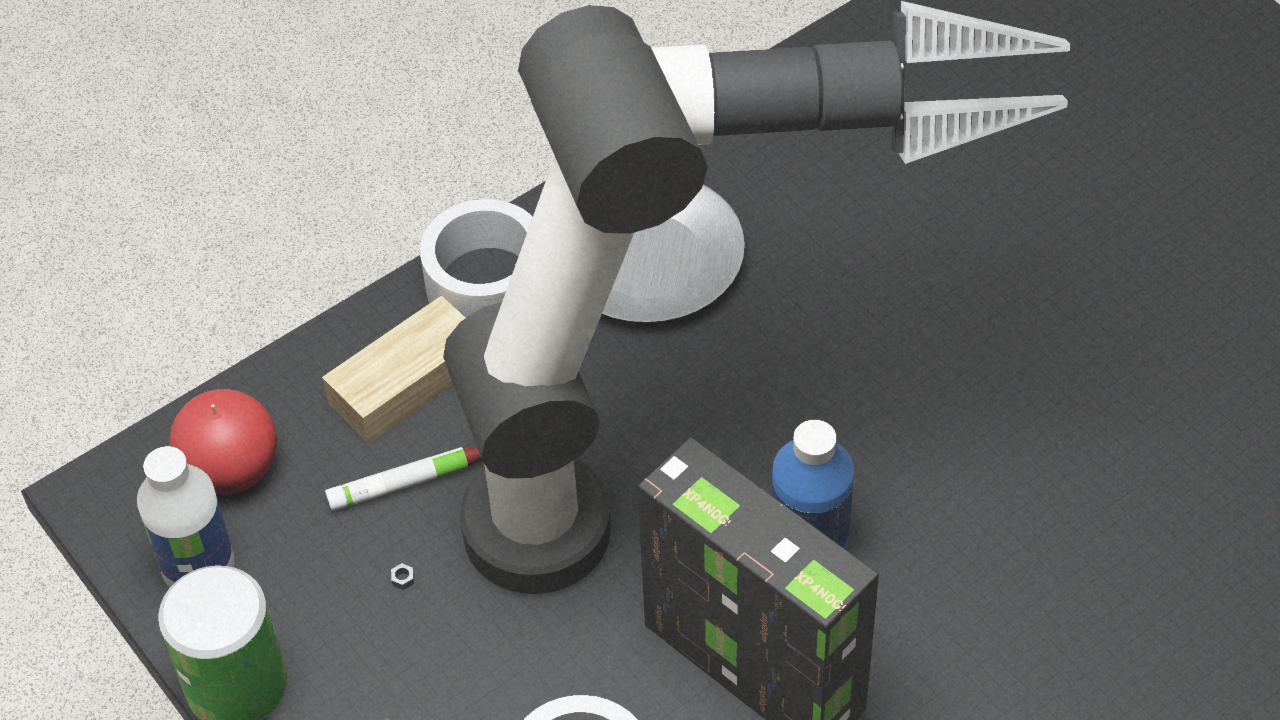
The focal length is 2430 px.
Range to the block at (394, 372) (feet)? 6.2 feet.
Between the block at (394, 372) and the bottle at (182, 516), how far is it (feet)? 0.7 feet.
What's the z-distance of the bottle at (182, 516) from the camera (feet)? 5.7 feet.
